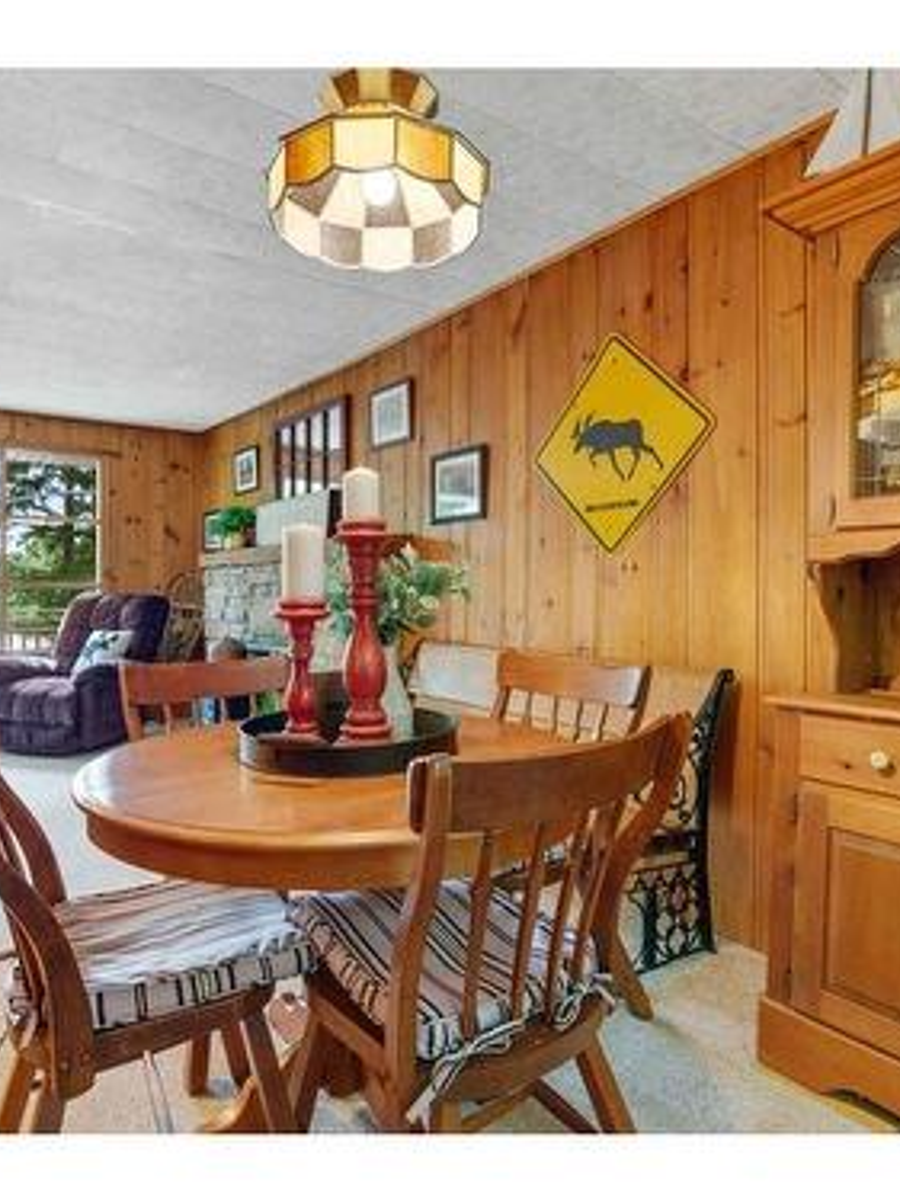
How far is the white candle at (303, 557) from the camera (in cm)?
148.2
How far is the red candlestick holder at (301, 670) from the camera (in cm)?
149.8
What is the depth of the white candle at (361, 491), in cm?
139.3
